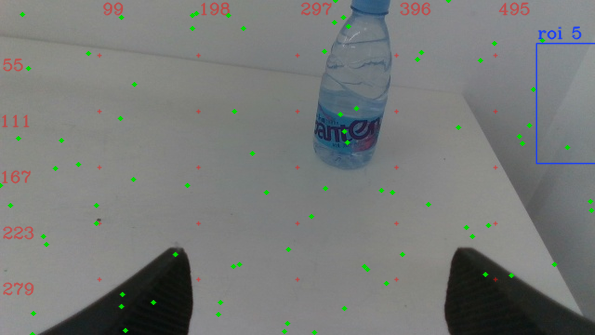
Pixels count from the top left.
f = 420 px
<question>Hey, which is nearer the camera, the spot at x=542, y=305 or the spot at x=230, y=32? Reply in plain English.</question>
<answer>Of the spot at x=542, y=305 and the spot at x=230, y=32, the shallower in depth is the spot at x=542, y=305.</answer>
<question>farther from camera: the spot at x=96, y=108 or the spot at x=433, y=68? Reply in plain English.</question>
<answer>Ranking the spot at x=96, y=108 and the spot at x=433, y=68 by depth, the farther comes out as the spot at x=433, y=68.</answer>
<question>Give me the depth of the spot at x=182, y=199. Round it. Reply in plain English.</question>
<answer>The distance between the camera and the spot at x=182, y=199 comes out to 36 cm.</answer>
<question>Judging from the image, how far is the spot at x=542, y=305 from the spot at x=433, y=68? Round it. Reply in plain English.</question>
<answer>The actual distance between the spot at x=542, y=305 and the spot at x=433, y=68 is close to 58 cm.</answer>
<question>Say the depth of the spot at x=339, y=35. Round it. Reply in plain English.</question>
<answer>In camera coordinates, the spot at x=339, y=35 has a depth of 39 cm.</answer>
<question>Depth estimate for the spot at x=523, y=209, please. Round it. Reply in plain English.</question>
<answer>From the lens, the spot at x=523, y=209 is about 41 cm away.</answer>
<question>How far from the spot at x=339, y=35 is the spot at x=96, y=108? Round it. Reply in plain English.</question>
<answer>distance from the spot at x=96, y=108 to the spot at x=339, y=35 is roughly 28 cm</answer>
